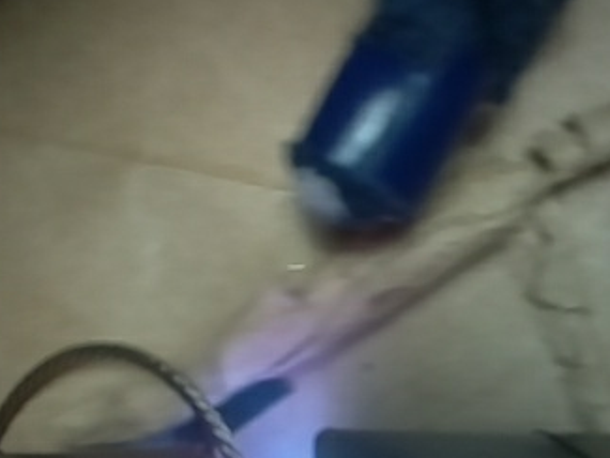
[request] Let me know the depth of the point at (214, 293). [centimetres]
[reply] 6.8 cm.
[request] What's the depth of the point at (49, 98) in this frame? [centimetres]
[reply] 7.5 cm.
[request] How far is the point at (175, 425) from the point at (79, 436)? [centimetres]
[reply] 1.2 cm.
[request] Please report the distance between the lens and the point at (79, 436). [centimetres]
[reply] 6.8 cm.
